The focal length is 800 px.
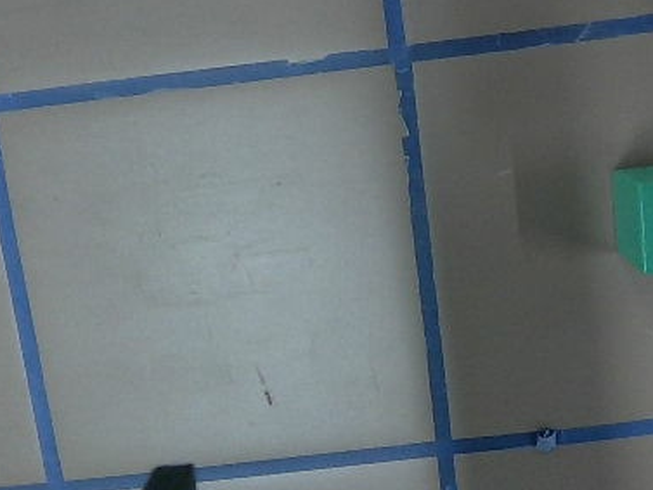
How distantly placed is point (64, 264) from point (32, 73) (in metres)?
0.11

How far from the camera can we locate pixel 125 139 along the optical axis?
18.28 inches

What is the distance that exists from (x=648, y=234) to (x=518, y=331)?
0.10 metres

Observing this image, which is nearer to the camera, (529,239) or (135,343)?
(529,239)

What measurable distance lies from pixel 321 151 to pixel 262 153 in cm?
3.4

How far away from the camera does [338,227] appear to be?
46.9 centimetres

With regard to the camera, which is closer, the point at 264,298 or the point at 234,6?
the point at 234,6

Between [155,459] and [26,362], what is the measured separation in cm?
9.7

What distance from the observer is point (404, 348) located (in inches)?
19.04

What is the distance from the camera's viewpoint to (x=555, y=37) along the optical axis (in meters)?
0.43

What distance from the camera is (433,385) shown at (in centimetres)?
48.8

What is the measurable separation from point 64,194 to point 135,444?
0.16 meters

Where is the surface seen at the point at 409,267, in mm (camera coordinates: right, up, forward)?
(49, -13, 472)

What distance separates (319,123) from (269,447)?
201 mm

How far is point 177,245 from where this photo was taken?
47.7 cm

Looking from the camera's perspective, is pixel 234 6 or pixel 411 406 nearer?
pixel 234 6

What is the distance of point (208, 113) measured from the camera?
458 millimetres

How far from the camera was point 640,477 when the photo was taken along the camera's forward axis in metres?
0.49

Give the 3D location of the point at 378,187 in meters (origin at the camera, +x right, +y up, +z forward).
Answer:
(0.030, 0.033, 0.461)

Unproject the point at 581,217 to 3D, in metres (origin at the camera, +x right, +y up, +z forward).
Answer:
(0.147, 0.016, 0.458)

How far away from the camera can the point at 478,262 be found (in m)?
0.47
